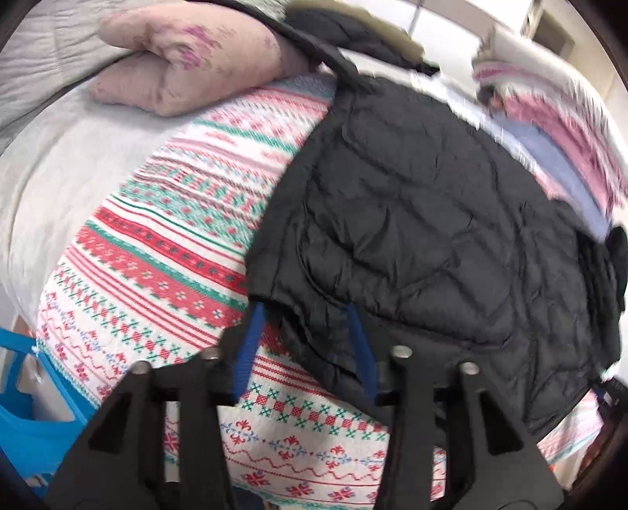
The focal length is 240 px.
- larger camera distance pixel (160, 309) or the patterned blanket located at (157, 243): patterned blanket located at (157, 243)
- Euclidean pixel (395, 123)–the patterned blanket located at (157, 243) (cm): 31.4
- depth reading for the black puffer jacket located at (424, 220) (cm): 16.9
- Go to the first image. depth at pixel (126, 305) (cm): 12.4
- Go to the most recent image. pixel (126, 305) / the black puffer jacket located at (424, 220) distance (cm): 22.1
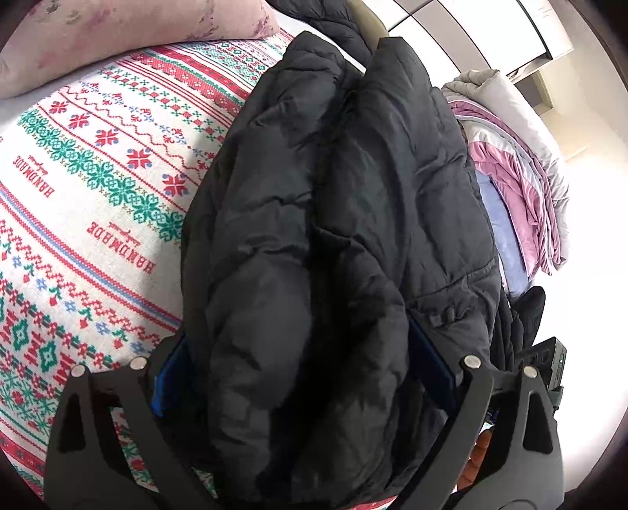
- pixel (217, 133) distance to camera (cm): 15.6
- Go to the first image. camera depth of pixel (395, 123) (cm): 28.3
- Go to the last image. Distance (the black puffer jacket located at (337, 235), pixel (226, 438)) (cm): 8.2
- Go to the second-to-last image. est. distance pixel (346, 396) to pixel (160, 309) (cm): 12.3
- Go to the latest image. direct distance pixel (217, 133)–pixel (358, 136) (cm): 10.9
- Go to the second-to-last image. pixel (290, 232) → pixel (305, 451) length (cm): 13.7
